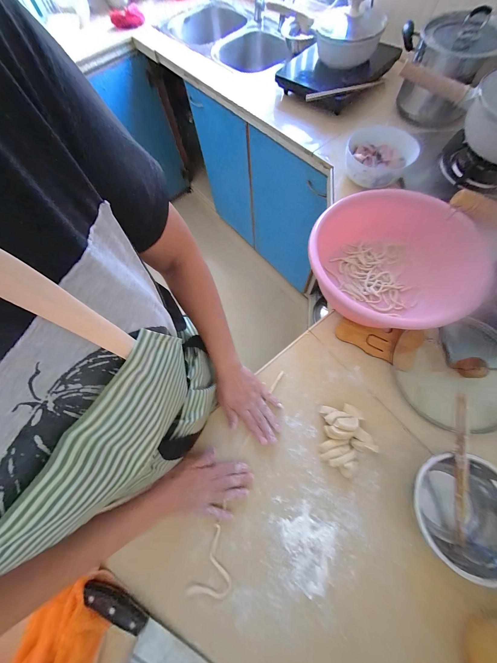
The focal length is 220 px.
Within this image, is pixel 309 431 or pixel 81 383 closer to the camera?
pixel 81 383

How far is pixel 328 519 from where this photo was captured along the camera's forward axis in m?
0.37

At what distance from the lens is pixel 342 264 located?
1.736ft

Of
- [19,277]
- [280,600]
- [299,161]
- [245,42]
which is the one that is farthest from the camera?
[245,42]

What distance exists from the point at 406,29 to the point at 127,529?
1.25 metres

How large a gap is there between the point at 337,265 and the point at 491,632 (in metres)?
0.64

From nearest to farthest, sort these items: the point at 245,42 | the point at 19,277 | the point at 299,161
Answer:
the point at 19,277
the point at 299,161
the point at 245,42

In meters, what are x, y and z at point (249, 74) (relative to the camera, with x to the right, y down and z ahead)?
(0.004, -1.027, 0.868)

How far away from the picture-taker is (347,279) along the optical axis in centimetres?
51.1

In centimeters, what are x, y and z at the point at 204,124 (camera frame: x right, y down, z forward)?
(-21.7, -101.8, 107.0)

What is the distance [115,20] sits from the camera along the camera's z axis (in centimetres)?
111.5

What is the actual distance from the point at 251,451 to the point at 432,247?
58.7cm

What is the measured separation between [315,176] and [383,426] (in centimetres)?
78.7

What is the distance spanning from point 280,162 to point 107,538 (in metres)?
1.14

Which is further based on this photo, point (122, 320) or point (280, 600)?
point (280, 600)

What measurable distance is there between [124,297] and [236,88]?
1264 mm

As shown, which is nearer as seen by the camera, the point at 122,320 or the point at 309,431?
the point at 122,320

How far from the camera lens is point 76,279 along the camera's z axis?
0.480 feet

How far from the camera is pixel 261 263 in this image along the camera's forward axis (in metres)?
1.51

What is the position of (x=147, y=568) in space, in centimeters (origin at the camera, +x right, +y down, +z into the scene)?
(-16.8, 39.3, 36.0)

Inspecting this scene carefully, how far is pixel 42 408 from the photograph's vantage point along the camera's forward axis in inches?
5.69

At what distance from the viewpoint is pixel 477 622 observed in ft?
1.04

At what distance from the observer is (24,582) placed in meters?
0.23
